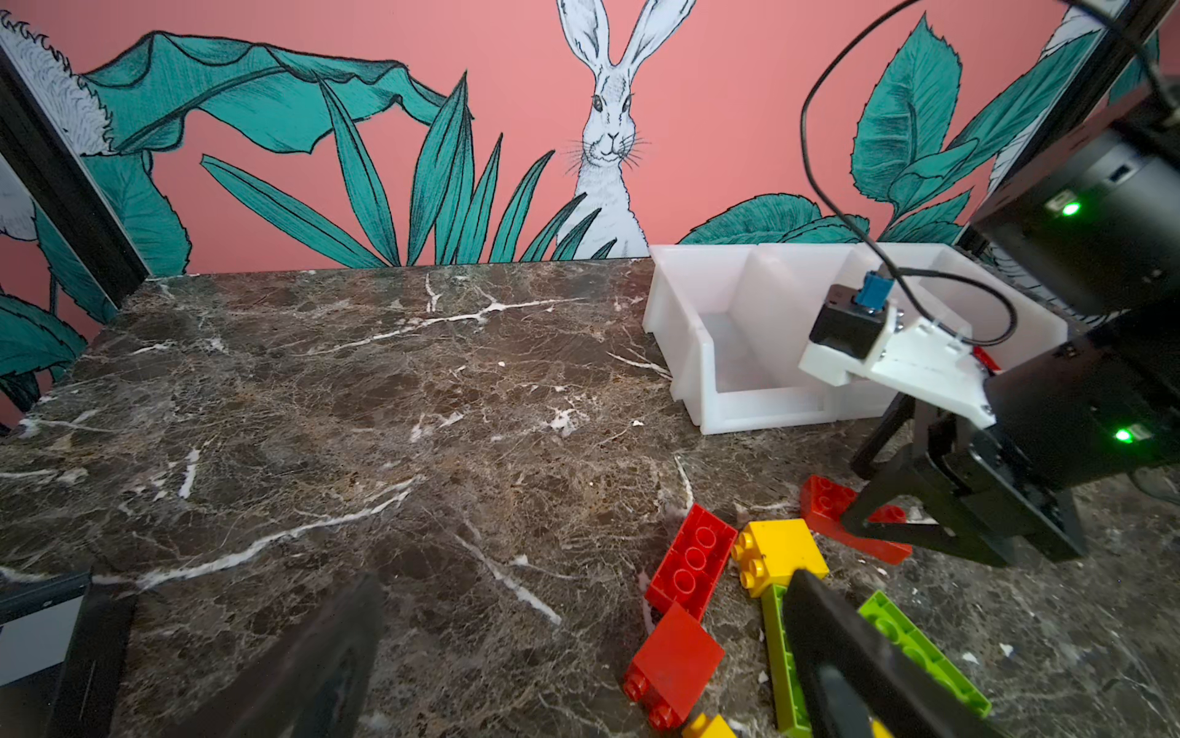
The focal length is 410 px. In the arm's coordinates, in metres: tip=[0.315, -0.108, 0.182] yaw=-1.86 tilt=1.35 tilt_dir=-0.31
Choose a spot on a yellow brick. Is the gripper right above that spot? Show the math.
Yellow brick: pixel (776, 547)
Spot straight below the gripper: below the image
Gap right in the image ≈ 0.135 m
Gap up in the image ≈ 0.085 m
Image right, in the arm's axes = (cos(yaw), sin(yaw)) = (cos(-1.86), sin(-1.86)) = (-0.285, -0.958)
Image up, in the arm's axes = (-sin(yaw), cos(yaw)) = (0.958, -0.285)
Move = gap right * image right + gap up * image up = 0.135 * (-0.285, -0.958) + 0.085 * (0.958, -0.285) = (0.043, -0.154) m
New position = tip + move = (0.315, -0.108) + (0.043, -0.154) = (0.358, -0.262) m
Distance to move = sqrt(0.043^2 + (-0.154)^2) = 0.160 m
Lined up (within 0.02 m)? 0.160 >= 0.02, so no
